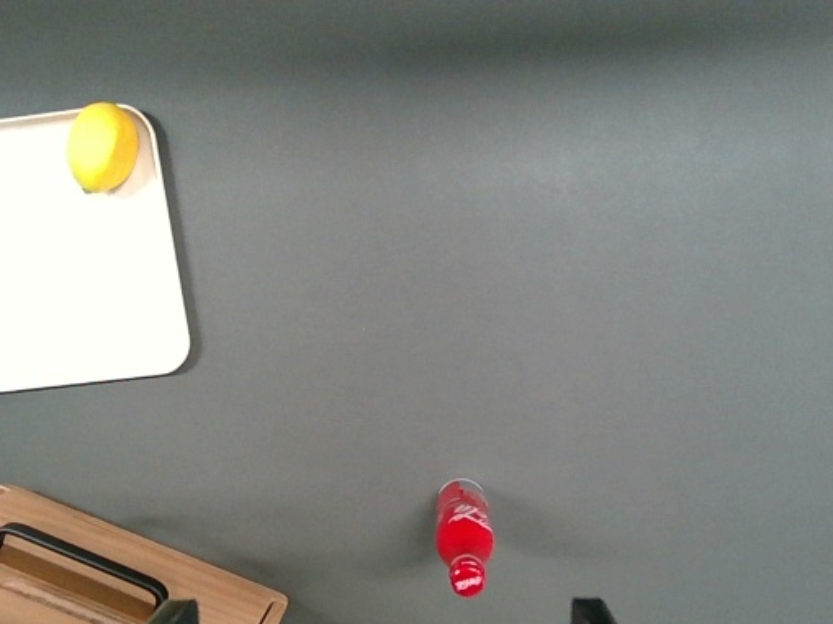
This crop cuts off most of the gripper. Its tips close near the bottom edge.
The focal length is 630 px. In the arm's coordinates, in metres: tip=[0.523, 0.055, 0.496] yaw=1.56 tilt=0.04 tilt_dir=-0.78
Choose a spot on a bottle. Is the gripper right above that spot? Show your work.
Bottle: at (462, 534)
Going straight down, the gripper lands at: (424, 369)
Gap right in the image ≈ 0.032 m
Gap up in the image ≈ -0.130 m
Image right, in the arm's axes = (cos(yaw), sin(yaw)) = (cos(1.56), sin(1.56)) = (0.011, 1.000)
Image up, in the arm's axes = (-sin(yaw), cos(yaw)) = (-1.000, 0.011)
Move = gap right × image right + gap up × image up = 0.032 × (0.011, 1.000) + (-0.130) × (-1.000, 0.011) = (0.130, 0.031) m
New position = tip + move = (0.523, 0.055) + (0.130, 0.031) = (0.653, 0.086) m
Distance to move = √(0.130² + 0.031²) = 0.134 m
Lined up (within 0.02 m)? 0.134 ≥ 0.02, so no
